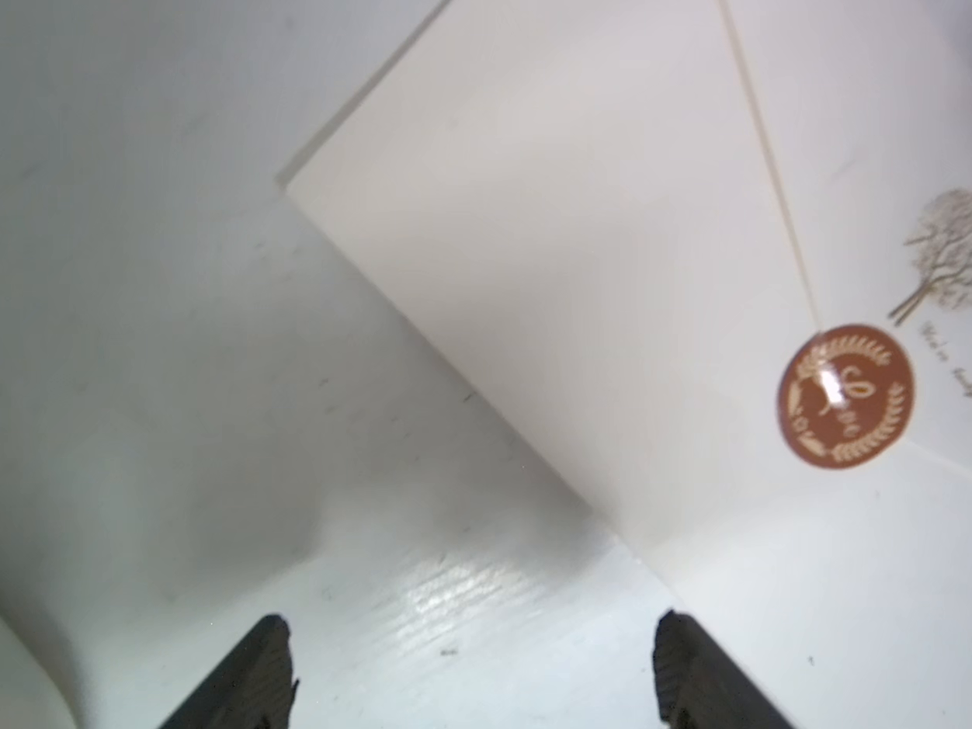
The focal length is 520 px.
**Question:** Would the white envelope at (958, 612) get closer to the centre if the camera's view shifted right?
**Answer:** yes

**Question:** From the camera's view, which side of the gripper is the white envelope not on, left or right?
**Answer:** left

